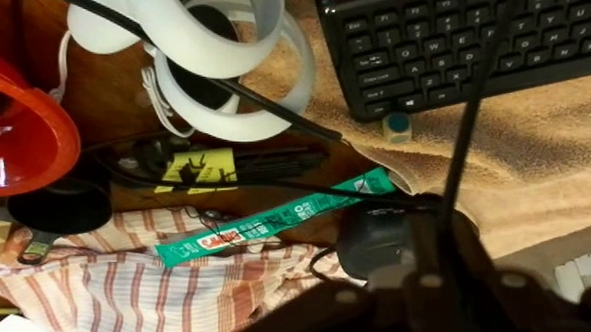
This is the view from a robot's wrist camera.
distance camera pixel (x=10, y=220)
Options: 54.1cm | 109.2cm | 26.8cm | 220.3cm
54.1cm
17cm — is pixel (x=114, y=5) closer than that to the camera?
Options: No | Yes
No
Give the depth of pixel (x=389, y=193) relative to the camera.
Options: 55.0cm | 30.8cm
55.0cm
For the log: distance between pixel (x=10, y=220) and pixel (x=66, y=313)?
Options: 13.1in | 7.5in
7.5in
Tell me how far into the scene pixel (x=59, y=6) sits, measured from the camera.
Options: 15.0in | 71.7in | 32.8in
15.0in
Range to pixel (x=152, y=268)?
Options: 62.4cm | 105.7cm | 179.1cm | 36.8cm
62.4cm
